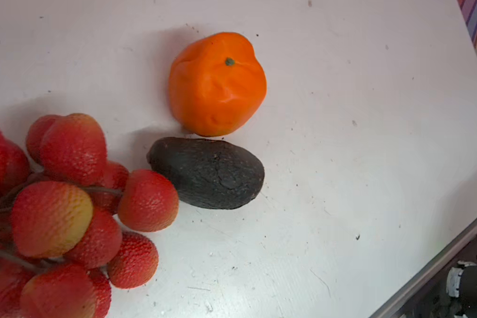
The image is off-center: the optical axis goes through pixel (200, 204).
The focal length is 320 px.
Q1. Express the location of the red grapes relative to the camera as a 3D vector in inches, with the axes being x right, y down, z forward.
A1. [-3.0, 0.4, 6.0]

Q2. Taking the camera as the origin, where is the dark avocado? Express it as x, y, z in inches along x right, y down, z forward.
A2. [0.1, -0.8, 9.2]

